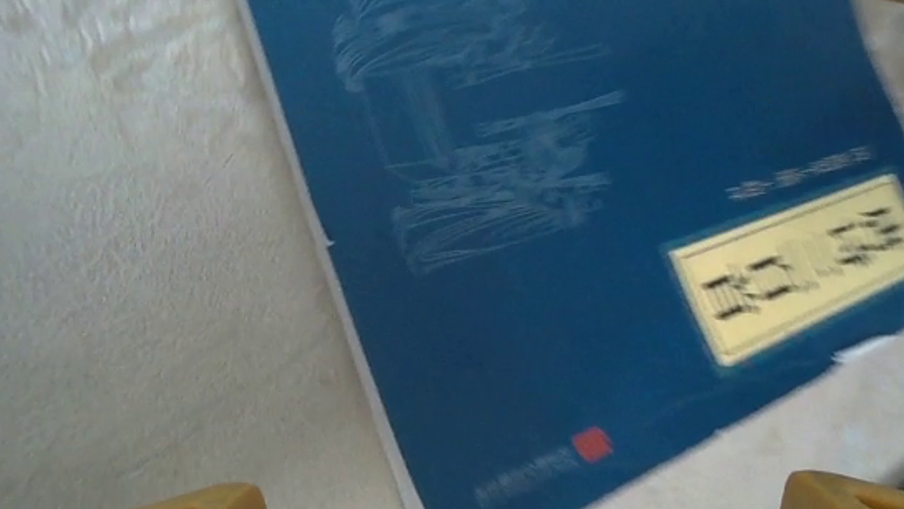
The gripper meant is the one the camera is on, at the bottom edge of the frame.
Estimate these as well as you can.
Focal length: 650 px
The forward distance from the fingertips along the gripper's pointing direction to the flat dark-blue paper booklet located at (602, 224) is 7.0 cm.
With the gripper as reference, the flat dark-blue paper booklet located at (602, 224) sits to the right.
